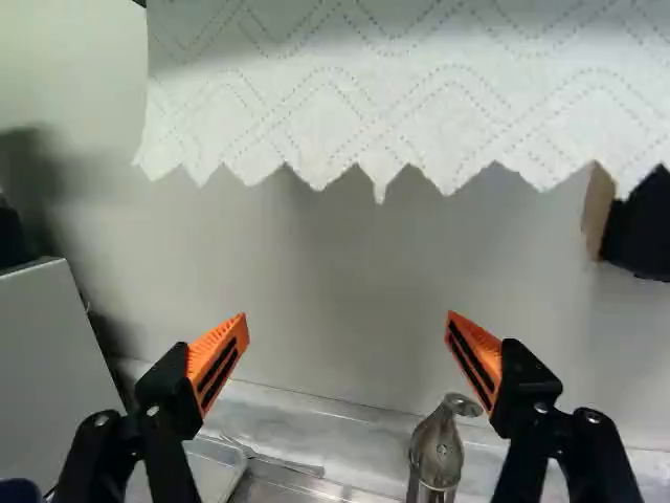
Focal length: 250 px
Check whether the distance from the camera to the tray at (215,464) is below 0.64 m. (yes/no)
yes
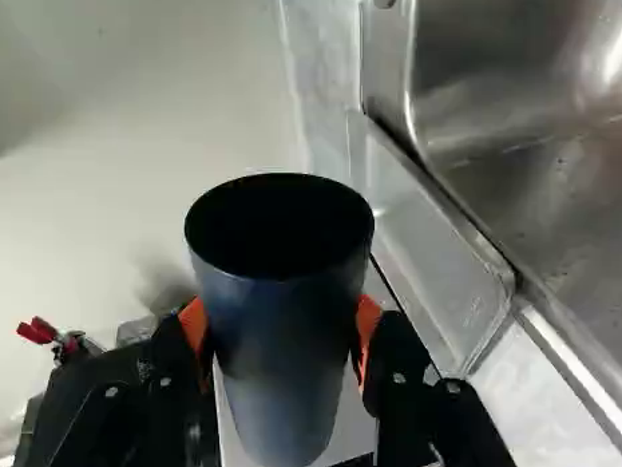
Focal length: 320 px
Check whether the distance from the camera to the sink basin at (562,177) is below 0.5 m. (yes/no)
yes
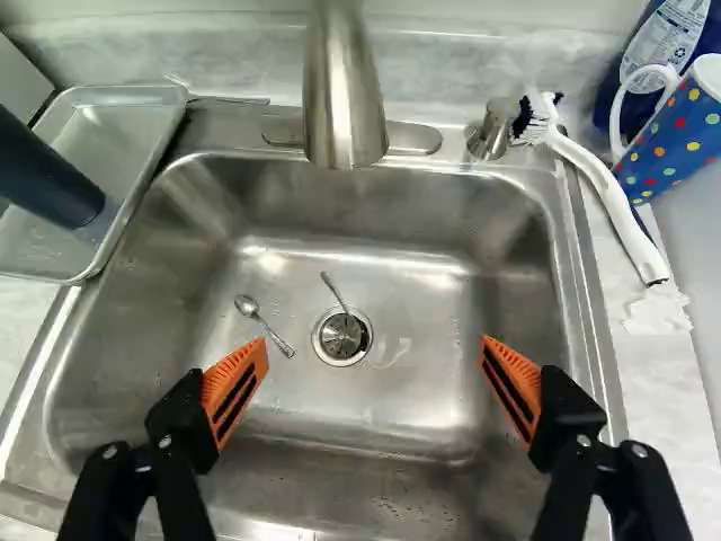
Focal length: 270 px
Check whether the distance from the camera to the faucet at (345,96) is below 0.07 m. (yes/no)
no
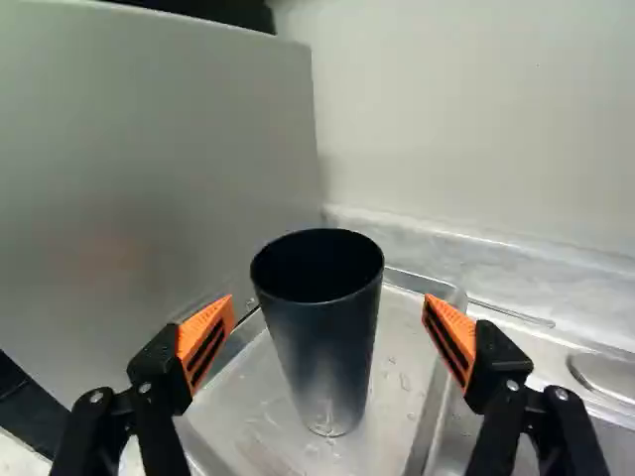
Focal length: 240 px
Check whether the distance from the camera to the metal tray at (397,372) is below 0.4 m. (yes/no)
yes
